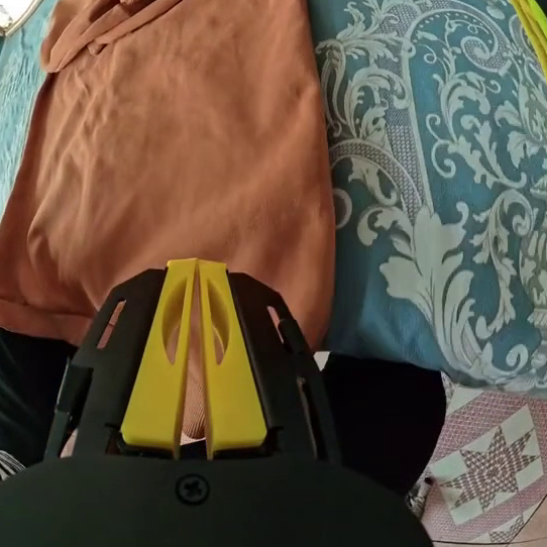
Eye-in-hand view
[request] Do you think the point at column 319, row 105 or the point at column 14, row 292 is closer to the camera?
[reply] The point at column 319, row 105.
[request] What is the direct line distance between the point at column 14, row 292 and the point at column 141, row 243?
[reply] 278 mm.
[request] How far from the point at column 326, row 146 is the point at column 98, row 67?
[reply] 349 mm.
[request] Estimate the camera's range to the point at column 141, row 243.
[reply] 247 mm.
